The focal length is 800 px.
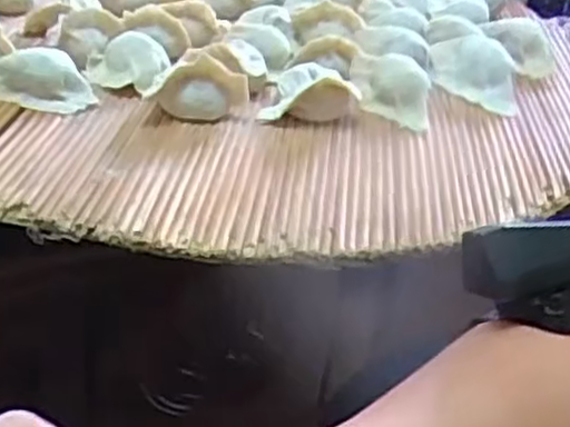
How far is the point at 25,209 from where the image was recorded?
0.387 m

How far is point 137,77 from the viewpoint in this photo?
0.504m

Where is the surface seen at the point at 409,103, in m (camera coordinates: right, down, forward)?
(0.081, -0.072, 0.538)

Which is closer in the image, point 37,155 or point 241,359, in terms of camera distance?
point 37,155

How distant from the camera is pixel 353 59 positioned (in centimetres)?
55.6

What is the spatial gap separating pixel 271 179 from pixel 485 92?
0.687 feet

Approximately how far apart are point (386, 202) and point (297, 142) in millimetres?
72

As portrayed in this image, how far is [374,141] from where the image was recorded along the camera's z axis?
51.4 centimetres

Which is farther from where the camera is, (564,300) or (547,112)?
(547,112)

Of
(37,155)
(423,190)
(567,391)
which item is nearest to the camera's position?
(567,391)

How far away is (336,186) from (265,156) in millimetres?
45

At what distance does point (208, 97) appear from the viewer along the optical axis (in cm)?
48.9

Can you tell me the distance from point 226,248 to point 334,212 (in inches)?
2.87

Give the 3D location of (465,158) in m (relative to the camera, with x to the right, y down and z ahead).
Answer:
(0.112, -0.035, 0.514)

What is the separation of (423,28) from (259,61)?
6.26 inches

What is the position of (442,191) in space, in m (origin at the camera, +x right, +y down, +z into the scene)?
(0.090, -0.013, 0.473)

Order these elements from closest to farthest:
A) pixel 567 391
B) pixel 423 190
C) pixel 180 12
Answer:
pixel 567 391 < pixel 423 190 < pixel 180 12

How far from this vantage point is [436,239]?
435 millimetres

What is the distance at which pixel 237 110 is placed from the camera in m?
0.503

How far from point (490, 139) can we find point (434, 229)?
0.130 m

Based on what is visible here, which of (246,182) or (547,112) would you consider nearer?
(246,182)

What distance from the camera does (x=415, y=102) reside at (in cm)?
53.6

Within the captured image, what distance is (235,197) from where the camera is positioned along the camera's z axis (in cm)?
42.8
